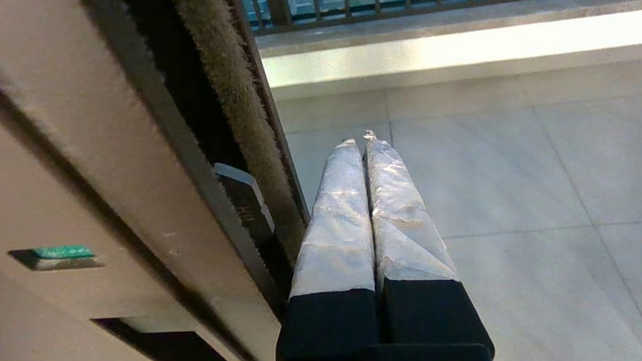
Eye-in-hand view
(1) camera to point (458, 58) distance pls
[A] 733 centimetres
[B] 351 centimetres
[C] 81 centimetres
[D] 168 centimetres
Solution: [D] 168 centimetres
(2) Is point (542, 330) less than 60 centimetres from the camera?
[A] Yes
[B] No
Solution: [B] No
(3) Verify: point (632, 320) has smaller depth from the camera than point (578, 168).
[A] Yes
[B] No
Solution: [A] Yes
